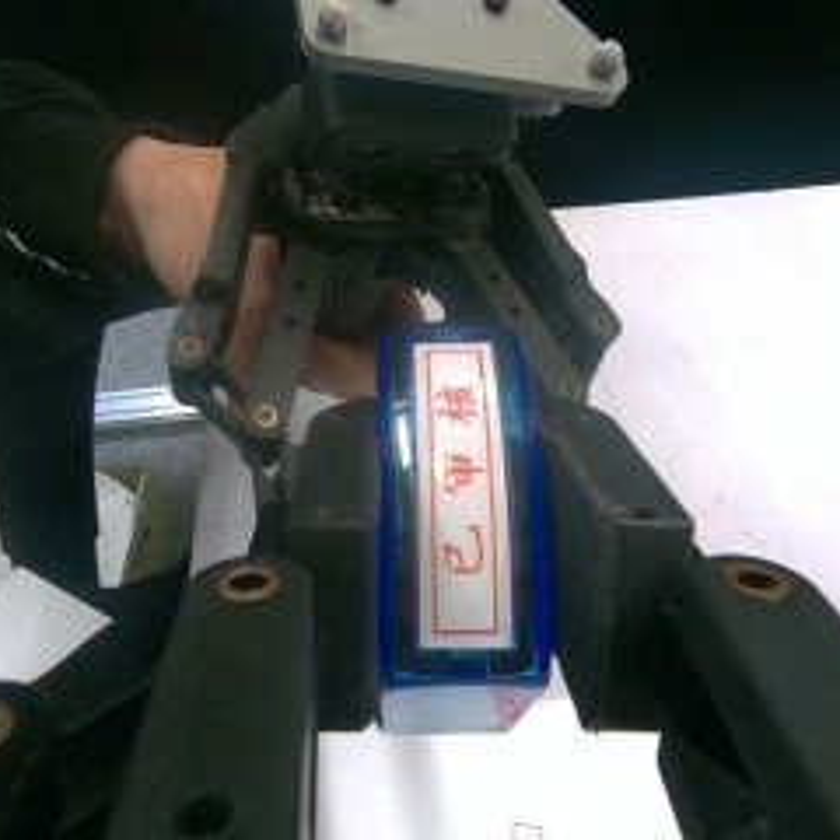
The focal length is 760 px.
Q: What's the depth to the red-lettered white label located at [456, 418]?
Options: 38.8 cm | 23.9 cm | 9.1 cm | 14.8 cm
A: 9.1 cm
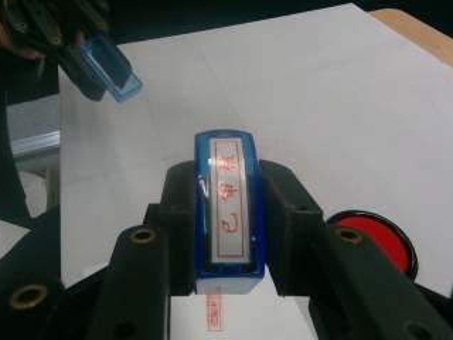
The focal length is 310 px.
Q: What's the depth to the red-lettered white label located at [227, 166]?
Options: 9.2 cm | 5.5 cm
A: 9.2 cm
